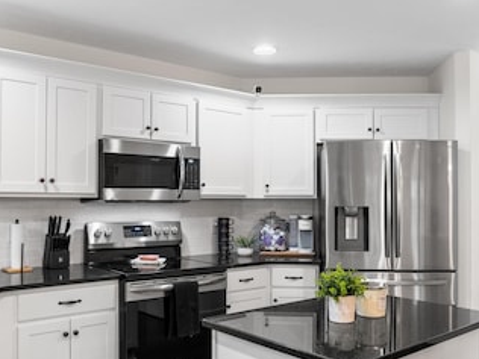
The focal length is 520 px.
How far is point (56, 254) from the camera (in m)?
3.44
